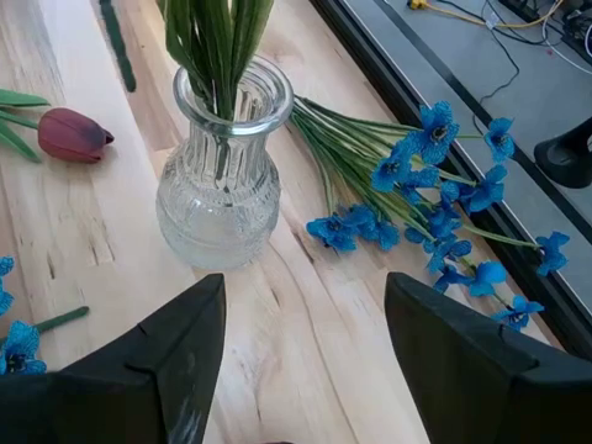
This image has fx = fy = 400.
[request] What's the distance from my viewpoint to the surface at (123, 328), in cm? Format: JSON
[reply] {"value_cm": 23.4}
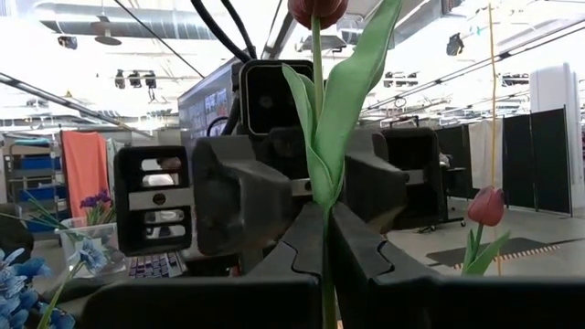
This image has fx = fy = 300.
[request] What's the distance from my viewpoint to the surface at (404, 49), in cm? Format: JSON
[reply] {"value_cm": 483.5}
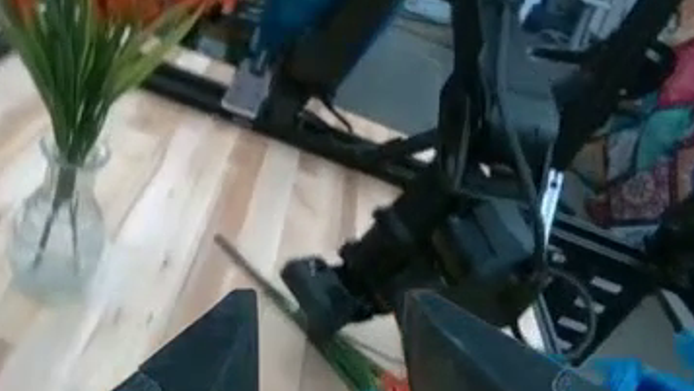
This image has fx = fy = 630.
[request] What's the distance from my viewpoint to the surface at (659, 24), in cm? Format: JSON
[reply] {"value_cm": 78.6}
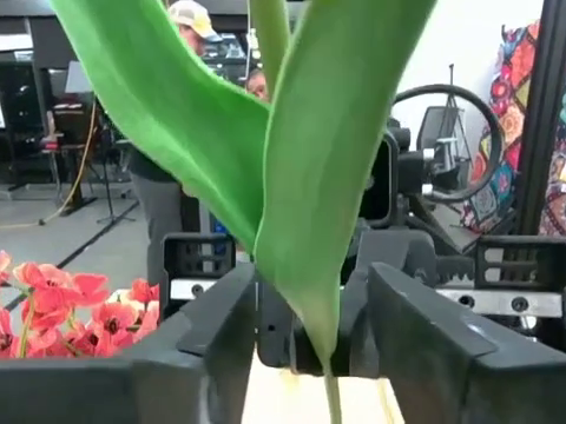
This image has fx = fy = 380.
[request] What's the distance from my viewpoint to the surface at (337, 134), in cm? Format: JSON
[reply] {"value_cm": 6.9}
